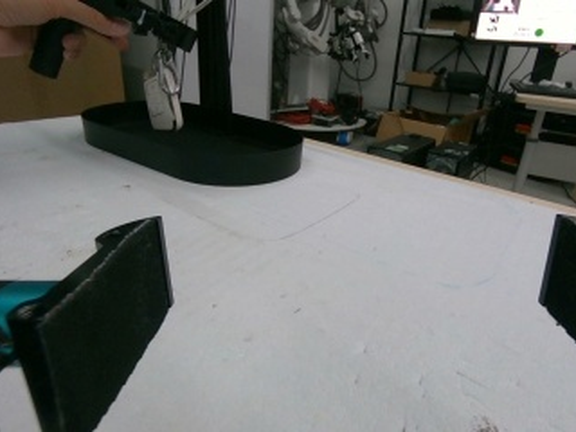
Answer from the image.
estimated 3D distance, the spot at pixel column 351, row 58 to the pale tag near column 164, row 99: 272.0 centimetres
